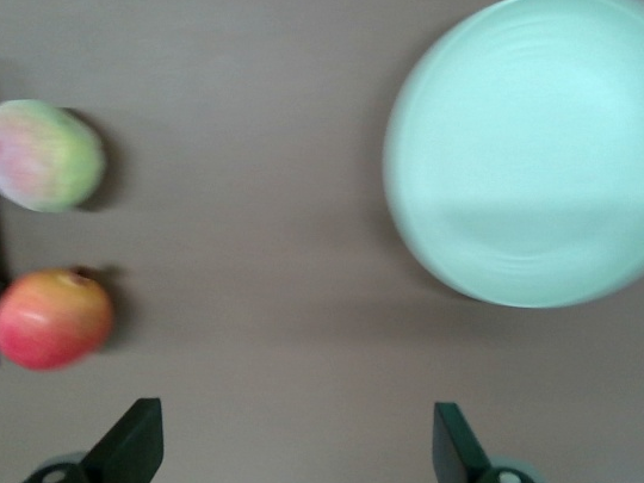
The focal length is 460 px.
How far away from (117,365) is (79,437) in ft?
0.27

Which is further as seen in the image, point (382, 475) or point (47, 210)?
point (382, 475)

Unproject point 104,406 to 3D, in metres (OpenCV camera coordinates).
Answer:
(-0.191, 0.145, 0.406)

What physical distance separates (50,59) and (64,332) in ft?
0.67

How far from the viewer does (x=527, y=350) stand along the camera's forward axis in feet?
1.23

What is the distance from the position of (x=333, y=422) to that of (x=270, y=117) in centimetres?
25.9

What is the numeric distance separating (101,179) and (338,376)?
250 millimetres

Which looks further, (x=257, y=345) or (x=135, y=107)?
(x=257, y=345)

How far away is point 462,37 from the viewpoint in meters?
0.32

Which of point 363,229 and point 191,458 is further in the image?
point 191,458

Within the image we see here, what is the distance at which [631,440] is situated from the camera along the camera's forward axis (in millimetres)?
384

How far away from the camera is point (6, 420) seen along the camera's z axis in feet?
1.36

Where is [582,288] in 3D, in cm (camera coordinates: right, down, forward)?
(20.2, 3.6, 35.1)

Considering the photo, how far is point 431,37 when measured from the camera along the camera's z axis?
335 millimetres

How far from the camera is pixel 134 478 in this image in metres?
0.13

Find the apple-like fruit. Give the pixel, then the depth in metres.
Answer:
(54, 317), 0.316 metres

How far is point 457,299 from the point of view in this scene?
372 mm

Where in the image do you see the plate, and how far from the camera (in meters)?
[550, 147], 0.340 meters

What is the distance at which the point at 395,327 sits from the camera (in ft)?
1.24
